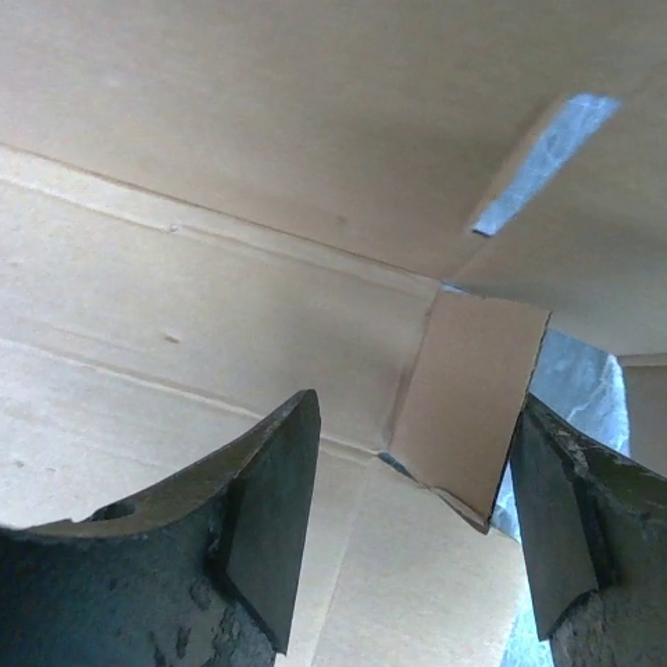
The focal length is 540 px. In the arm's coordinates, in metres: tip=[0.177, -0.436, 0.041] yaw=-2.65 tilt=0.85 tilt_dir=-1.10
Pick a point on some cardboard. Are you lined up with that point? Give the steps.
Cardboard: at (475, 364)
Where the gripper would land, going straight down: (404, 392)
Error right in the picture ≈ 0.018 m
Error up in the picture ≈ 0.011 m
Picture right, in the arm's axes = (cos(yaw), sin(yaw)) = (cos(-2.65), sin(-2.65)) = (-0.882, -0.472)
Picture up, in the arm's axes = (-sin(yaw), cos(yaw)) = (0.472, -0.882)
Move = error right * picture right + error up * picture up = 0.018 * (-0.882, -0.472) + 0.011 * (0.472, -0.882) = (-0.011, -0.018) m
Target = tip + move = (0.177, -0.436) + (-0.011, -0.018) = (0.166, -0.454) m
Length of the move = sqrt((-0.011)^2 + (-0.018)^2) = 0.021 m
Lined up (within 0.02 m)? 0.021 >= 0.02, so no
